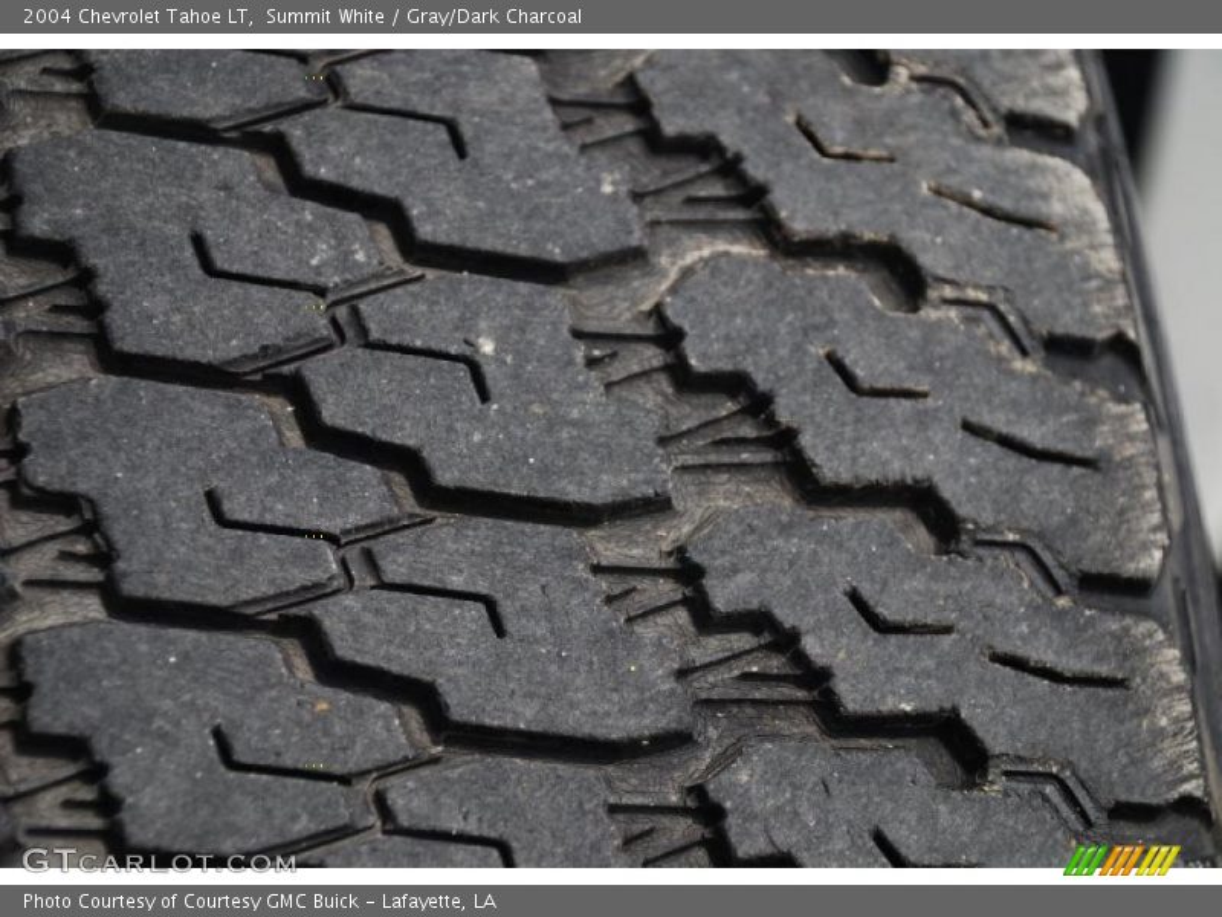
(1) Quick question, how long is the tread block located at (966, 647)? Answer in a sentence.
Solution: The longest measurement of the tread block located at (966, 647) is around 80 millimeters.
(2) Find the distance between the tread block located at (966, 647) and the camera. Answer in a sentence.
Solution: The range from the camera to the tread block located at (966, 647) is 387 millimeters.
